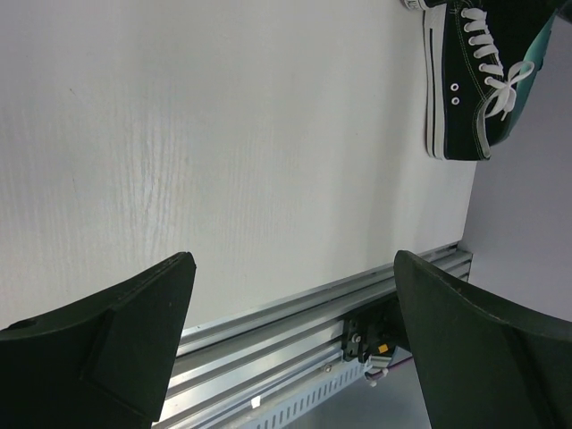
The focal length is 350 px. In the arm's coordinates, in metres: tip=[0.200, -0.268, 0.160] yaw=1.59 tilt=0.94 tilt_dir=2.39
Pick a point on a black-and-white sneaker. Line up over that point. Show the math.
Black-and-white sneaker: at (475, 37)
Spot straight below the gripper: (154, 205)
Gap right in the image ≈ 0.372 m
Gap up in the image ≈ 0.156 m
Image right, in the arm's axes = (cos(yaw), sin(yaw)) = (cos(1.59), sin(1.59)) = (-0.019, 1.000)
Image up, in the arm's axes = (-sin(yaw), cos(yaw)) = (-1.000, -0.019)
Move = gap right × image right + gap up × image up = 0.372 × (-0.019, 1.000) + 0.156 × (-1.000, -0.019) = (-0.163, 0.369) m
Target = tip + move = (0.200, -0.268) + (-0.163, 0.369) = (0.037, 0.101) m
Length of the move = √((-0.163)² + 0.369²) = 0.403 m
Lined up to begin with (within 0.02 m)? 0.403 ≥ 0.02, so no
